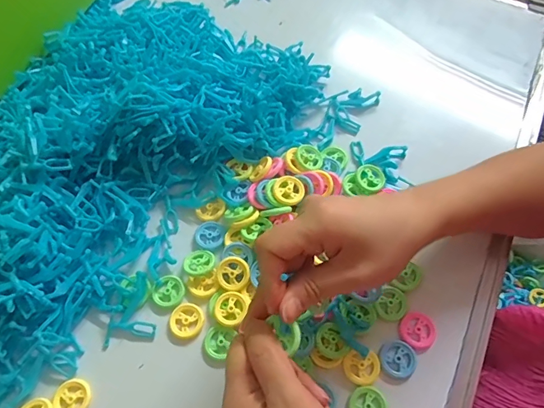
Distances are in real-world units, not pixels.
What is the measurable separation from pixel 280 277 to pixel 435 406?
0.620 ft

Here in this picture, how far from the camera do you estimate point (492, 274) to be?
39.1 centimetres

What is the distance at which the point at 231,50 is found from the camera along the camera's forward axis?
50.3 cm

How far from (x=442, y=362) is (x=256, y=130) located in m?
0.267

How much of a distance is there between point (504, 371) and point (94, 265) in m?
0.377

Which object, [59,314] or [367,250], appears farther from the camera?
[59,314]

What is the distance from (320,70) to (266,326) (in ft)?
1.035

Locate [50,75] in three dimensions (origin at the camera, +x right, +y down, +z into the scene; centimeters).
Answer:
(-22.7, -13.1, 42.9)

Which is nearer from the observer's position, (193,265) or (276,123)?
(193,265)

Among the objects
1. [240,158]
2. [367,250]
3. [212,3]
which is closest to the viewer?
[367,250]

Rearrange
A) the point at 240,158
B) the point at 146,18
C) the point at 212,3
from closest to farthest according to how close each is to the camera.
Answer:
the point at 240,158, the point at 146,18, the point at 212,3

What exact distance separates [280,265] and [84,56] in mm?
347

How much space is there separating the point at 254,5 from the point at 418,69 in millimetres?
239

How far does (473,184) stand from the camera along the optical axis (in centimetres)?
32.4

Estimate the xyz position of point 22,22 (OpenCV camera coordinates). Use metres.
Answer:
(-0.326, -0.237, 0.547)

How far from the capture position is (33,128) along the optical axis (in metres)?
0.366

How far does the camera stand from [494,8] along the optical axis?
0.533 m

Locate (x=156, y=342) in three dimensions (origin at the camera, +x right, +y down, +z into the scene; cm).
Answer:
(-9.9, 11.8, 35.8)

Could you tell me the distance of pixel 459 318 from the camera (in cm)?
36.7

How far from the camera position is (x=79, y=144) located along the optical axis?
1.251ft

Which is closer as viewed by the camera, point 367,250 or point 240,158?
point 367,250

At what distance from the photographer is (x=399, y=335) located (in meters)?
0.352

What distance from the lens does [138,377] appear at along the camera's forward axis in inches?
13.69
